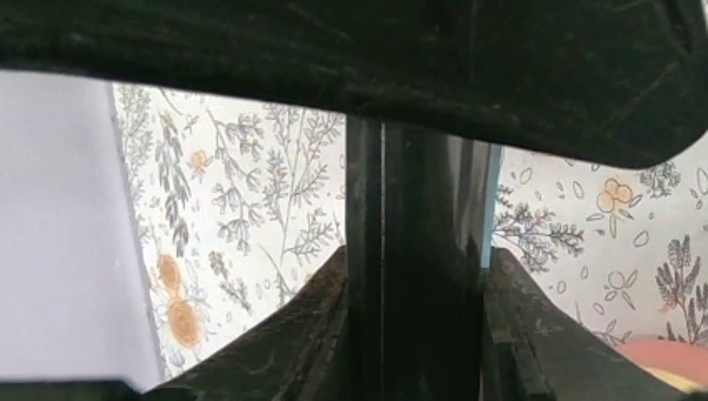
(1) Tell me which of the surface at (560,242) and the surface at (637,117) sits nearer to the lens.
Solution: the surface at (637,117)
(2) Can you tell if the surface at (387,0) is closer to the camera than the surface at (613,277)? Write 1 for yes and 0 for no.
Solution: 1
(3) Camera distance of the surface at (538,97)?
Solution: approximately 0.070 m
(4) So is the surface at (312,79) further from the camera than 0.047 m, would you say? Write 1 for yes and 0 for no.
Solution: 1
